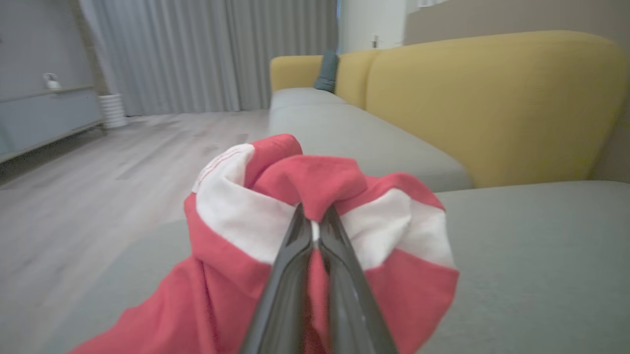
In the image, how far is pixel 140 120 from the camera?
121.27 inches

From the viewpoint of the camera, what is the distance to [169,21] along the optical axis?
2943 mm

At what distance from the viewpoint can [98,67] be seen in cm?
248.3

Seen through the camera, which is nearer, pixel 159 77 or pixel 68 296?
pixel 68 296

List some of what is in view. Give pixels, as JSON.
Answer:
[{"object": "garment", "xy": [315, 196]}]

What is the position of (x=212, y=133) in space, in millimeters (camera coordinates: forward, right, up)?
(2353, -1008, 529)

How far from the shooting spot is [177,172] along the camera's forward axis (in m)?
1.52

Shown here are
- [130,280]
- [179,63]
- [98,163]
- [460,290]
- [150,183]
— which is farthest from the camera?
[179,63]

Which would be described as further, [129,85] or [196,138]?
[129,85]

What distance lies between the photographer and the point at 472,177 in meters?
0.71

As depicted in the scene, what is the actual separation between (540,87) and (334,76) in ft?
6.38

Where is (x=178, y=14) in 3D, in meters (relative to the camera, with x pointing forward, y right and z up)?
(2.924, -1.725, 2.185)

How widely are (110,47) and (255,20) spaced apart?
6.239 feet

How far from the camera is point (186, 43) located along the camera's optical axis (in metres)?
3.07

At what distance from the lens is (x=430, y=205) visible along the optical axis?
113mm

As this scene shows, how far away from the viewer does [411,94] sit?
102.1 cm

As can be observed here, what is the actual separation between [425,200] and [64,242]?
1362 mm

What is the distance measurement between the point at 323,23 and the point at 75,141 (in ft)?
10.45
